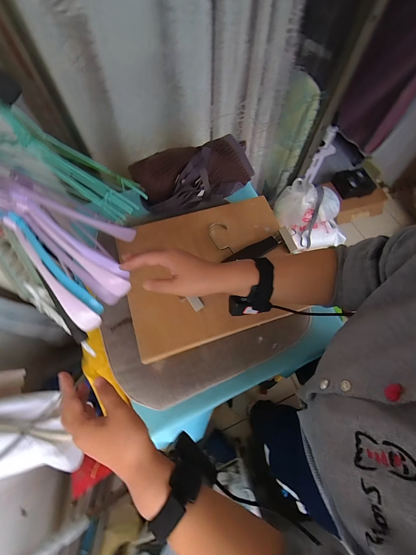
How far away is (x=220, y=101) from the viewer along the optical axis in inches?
30.95

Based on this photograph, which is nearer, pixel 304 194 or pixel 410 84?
pixel 304 194

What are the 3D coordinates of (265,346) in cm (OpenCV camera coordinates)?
(11.9, 14.3, 50.5)

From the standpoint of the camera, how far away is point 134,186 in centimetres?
47.5

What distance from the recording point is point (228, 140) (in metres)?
0.59

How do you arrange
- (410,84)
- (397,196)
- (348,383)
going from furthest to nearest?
1. (397,196)
2. (410,84)
3. (348,383)

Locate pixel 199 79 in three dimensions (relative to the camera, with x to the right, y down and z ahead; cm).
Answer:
(-2.4, -58.7, 72.0)

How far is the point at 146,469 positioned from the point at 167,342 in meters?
0.22

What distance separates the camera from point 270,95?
0.82 meters

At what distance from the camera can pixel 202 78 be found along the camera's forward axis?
2.368 ft

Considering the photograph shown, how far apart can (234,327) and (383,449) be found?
0.31 m

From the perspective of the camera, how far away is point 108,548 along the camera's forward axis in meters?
0.63

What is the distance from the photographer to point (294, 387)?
1176 mm

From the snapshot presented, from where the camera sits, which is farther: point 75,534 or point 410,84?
point 410,84

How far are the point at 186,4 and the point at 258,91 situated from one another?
0.925 feet

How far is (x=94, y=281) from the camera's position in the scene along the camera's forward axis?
0.42m

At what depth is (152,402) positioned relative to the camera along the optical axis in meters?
0.47

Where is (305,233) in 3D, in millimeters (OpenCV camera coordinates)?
(470, -211, 1172)

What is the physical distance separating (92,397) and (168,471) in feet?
1.88

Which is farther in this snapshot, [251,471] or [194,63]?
[251,471]

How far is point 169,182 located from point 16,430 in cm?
61.1

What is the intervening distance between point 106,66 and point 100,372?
0.84 m

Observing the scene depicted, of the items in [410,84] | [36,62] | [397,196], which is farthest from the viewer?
[397,196]
